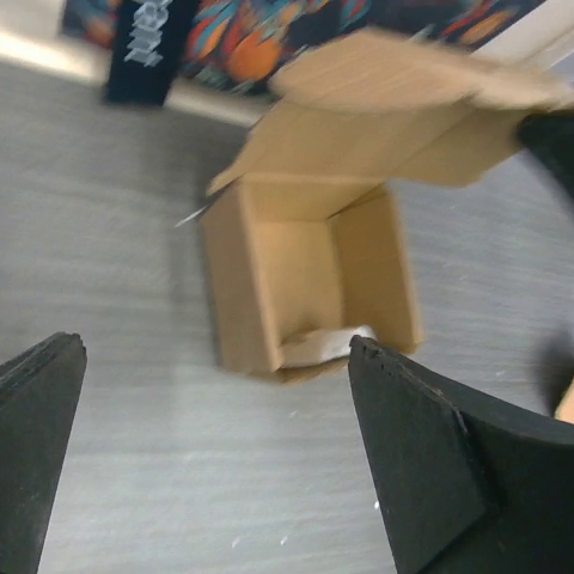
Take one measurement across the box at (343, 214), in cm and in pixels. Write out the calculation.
Physical span: about 20.0 cm
Opposite edges: (224, 365), (469, 56)
Apparent span = sqrt((469 - 224)^2 + (365 - 56)^2) = 394 px
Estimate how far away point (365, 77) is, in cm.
15.8
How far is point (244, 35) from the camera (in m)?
0.246
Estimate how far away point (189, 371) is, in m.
0.286
